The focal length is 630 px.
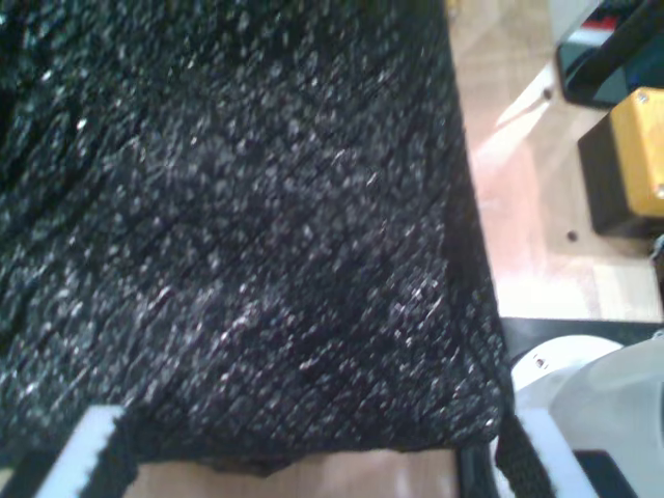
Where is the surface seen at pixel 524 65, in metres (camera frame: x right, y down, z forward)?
(0.129, -0.127, 0.430)

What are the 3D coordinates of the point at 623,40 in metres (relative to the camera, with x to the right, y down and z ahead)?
(0.181, -0.133, 0.398)

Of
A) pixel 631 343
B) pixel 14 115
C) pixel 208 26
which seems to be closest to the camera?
pixel 14 115

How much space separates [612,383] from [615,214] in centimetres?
13.0

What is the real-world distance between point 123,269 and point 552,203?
27.7cm

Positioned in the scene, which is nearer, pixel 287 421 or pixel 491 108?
pixel 287 421

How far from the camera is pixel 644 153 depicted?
0.356 metres

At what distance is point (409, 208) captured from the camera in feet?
0.860

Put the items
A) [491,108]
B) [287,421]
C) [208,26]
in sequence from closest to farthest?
[287,421] → [208,26] → [491,108]

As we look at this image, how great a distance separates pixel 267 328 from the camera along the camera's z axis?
225mm

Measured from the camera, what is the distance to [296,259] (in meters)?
0.238

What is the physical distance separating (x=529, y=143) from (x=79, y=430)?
356mm

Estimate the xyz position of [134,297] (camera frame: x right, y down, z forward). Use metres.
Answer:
(-0.069, 0.015, 0.219)

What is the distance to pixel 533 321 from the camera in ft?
1.179

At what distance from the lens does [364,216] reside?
25.4 centimetres

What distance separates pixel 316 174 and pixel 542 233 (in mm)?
190

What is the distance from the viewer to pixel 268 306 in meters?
0.228

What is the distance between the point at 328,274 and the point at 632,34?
0.277 m

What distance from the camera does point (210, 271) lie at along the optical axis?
229mm

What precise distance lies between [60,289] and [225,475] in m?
0.133

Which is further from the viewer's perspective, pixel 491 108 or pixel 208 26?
pixel 491 108

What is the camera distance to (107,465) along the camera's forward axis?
0.361 ft

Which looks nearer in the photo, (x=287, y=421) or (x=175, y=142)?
(x=287, y=421)
